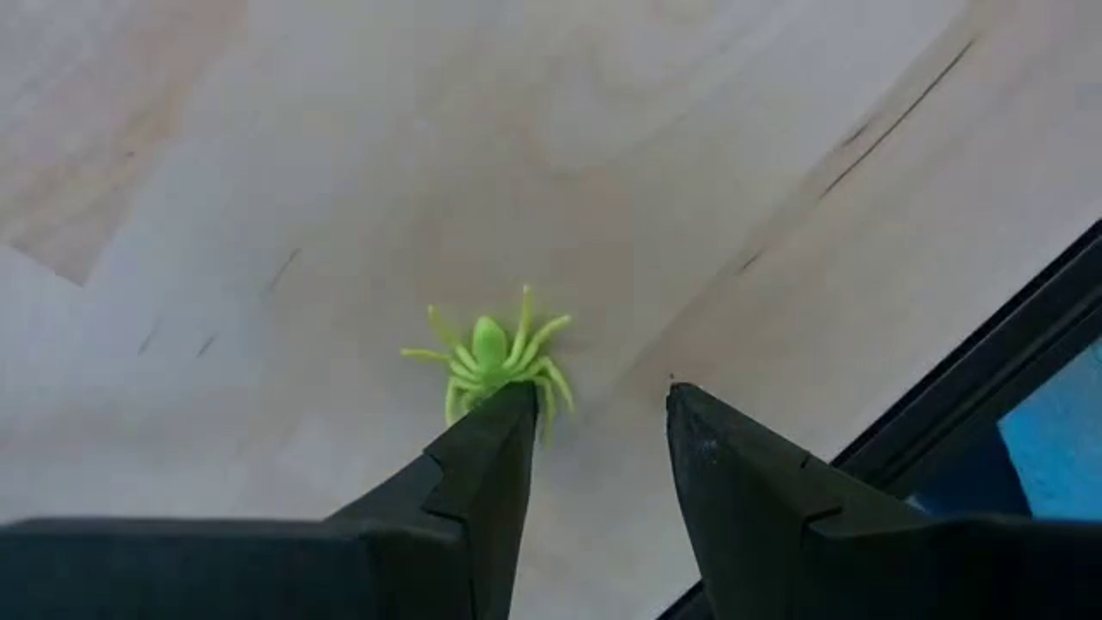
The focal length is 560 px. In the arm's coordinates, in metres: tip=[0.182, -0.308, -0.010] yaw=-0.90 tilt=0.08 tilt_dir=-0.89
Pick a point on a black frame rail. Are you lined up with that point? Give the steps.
Black frame rail: pixel (982, 369)
Spot straight below the gripper: (605, 409)
Error right in the image: about 0.078 m
Error up in the image: about 0.006 m
Image right, in the arm's axes = (cos(yaw), sin(yaw)) = (cos(-0.90), sin(-0.90)) = (0.622, -0.783)
Image up, in the arm's axes = (-sin(yaw), cos(yaw)) = (0.783, 0.622)
Move = error right * image right + error up * image up = 0.078 * (0.622, -0.783) + 0.006 * (0.783, 0.622) = (0.053, -0.057) m
New position = tip + move = (0.182, -0.308) + (0.053, -0.057) = (0.235, -0.365) m
Distance to move = sqrt(0.053^2 + (-0.057)^2) = 0.078 m
Lined up (within 0.02 m)? 0.078 >= 0.02, so no
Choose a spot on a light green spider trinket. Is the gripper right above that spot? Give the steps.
Light green spider trinket: pixel (491, 355)
Spot straight below the gripper: (605, 409)
Error right in the image: about -0.022 m
Error up in the image: about 0.012 m
Image right, in the arm's axes = (cos(yaw), sin(yaw)) = (cos(-0.90), sin(-0.90)) = (0.622, -0.783)
Image up, in the arm's axes = (-sin(yaw), cos(yaw)) = (0.783, 0.622)
Move = error right * image right + error up * image up = -0.022 * (0.622, -0.783) + 0.012 * (0.783, 0.622) = (-0.004, 0.025) m
New position = tip + move = (0.182, -0.308) + (-0.004, 0.025) = (0.178, -0.283) m
Distance to move = sqrt((-0.004)^2 + 0.025^2) = 0.025 m
Lined up (within 0.02 m)? 0.025 >= 0.02, so no
